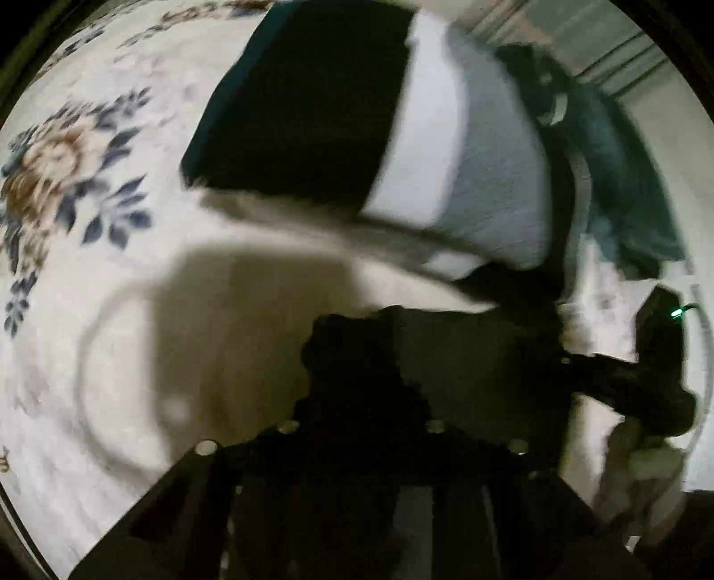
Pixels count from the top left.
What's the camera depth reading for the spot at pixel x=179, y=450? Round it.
Approximately 5 inches.

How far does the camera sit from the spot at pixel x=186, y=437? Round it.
Approximately 5 inches.

